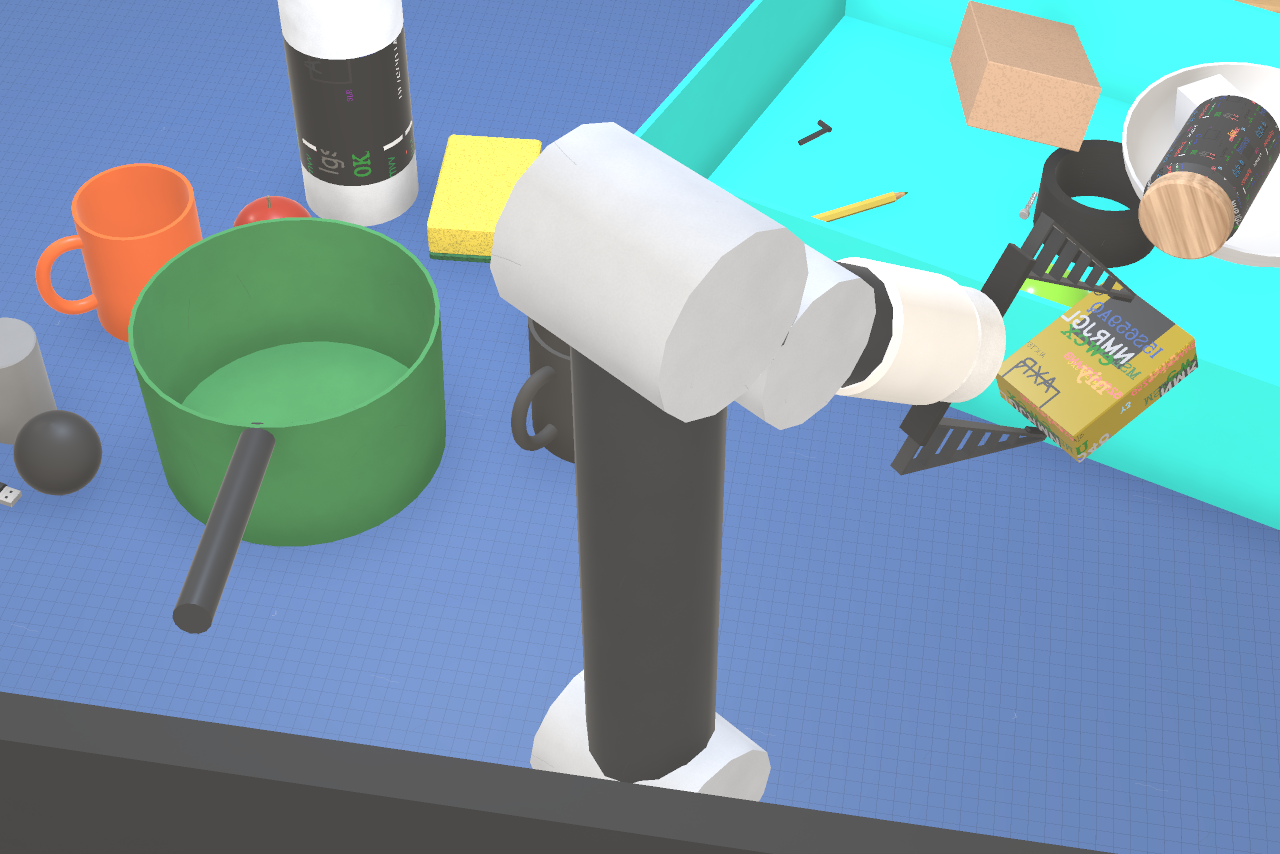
The hex key seen at column 817, row 133 lies at roughly 1.60 m from the camera.
Looking at the pencil seen at column 860, row 206 and the box seen at column 1096, row 370, the camera sits closer to the box.
Between the spot at pixel column 570, row 533 and the spot at pixel column 724, row 78, the one closer to the camera is the spot at pixel column 570, row 533.
Measured from the camera, the pot seen at column 285, row 361 is 1.42 m away.
In camera coordinates, the spot at pixel column 224, row 799 has a depth of 0.71 m.
Comparing the spot at pixel column 368, row 450 with the spot at pixel column 1099, row 118, the nearer to the camera is the spot at pixel column 368, row 450.
Seen from the camera, the spot at pixel column 288, row 437 lies at a depth of 1.23 m.
From where the picture was taken, the spot at pixel column 166, row 285 is about 1.33 m away.
